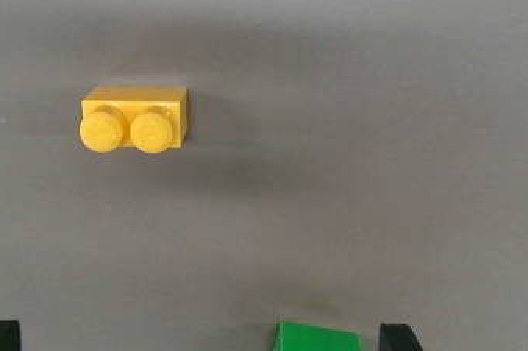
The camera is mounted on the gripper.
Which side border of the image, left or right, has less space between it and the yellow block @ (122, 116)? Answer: left
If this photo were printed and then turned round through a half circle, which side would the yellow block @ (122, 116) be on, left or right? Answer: right
